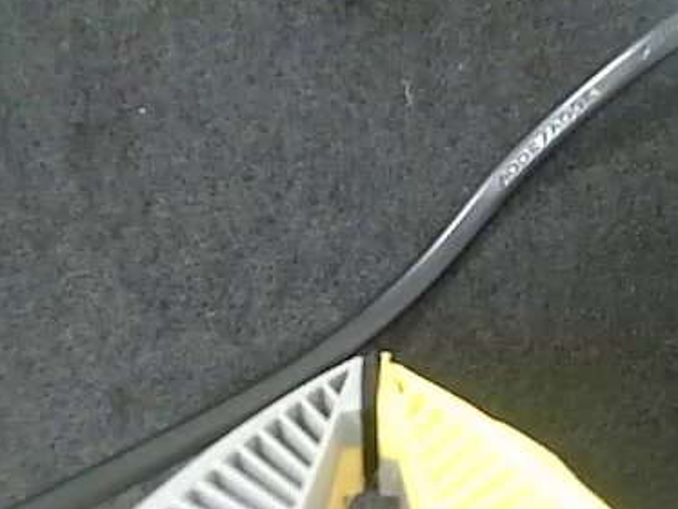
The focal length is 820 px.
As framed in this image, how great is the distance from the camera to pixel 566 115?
0.130m

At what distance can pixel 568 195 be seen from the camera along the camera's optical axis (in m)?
0.132

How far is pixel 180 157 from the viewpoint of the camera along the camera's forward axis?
0.475 ft

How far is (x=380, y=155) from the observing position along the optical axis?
138 mm

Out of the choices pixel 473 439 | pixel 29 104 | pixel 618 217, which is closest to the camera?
pixel 473 439

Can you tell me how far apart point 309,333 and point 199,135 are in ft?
0.128

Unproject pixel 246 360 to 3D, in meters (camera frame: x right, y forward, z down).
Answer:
(-0.015, 0.140, 0.018)

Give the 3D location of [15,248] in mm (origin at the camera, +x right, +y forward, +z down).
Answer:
(-56, 149, -1)

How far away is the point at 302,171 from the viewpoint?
140 millimetres

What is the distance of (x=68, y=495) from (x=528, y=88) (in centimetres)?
10.2

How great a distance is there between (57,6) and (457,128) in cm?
7.4

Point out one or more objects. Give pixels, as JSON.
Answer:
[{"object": "black cable", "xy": [469, 219]}]

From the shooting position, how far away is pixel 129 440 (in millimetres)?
143

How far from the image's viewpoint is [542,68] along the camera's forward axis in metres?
0.134

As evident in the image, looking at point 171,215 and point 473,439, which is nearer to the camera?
point 473,439

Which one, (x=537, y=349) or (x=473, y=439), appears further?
(x=537, y=349)

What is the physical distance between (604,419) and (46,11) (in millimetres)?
118

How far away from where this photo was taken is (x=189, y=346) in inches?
5.59
